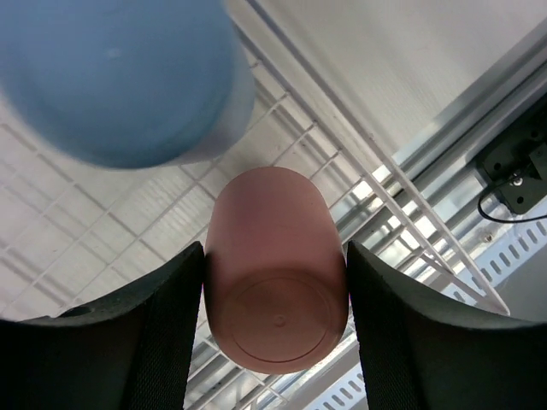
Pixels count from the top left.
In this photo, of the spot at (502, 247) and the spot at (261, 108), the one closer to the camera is the spot at (261, 108).
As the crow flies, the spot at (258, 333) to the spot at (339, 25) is 22.6 cm.
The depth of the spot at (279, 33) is 24.3 cm.
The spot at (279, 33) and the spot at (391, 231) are 18.5 cm apart.
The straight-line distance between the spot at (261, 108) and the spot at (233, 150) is 3.9 cm.
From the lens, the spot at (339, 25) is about 24.7 cm away.
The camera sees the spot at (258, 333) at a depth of 12.0 cm.
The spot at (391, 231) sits 29.3 cm from the camera.
